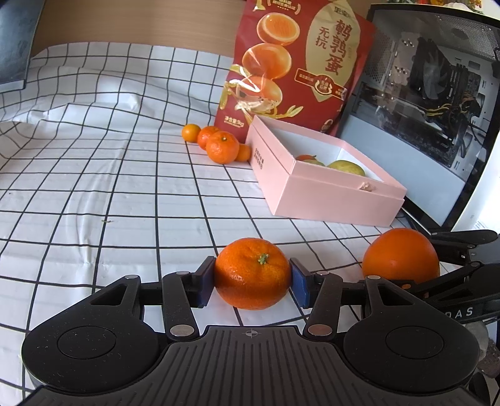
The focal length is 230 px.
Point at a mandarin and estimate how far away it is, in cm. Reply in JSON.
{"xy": [252, 273], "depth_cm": 12.2}
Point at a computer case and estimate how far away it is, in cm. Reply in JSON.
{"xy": [431, 103], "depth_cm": 30.8}
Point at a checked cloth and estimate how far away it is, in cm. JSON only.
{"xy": [109, 175], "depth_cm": 23.3}
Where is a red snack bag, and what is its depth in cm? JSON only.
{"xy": [297, 62], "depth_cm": 36.3}
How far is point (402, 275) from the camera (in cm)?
14.4
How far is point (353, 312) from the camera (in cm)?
16.6
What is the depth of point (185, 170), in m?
0.29
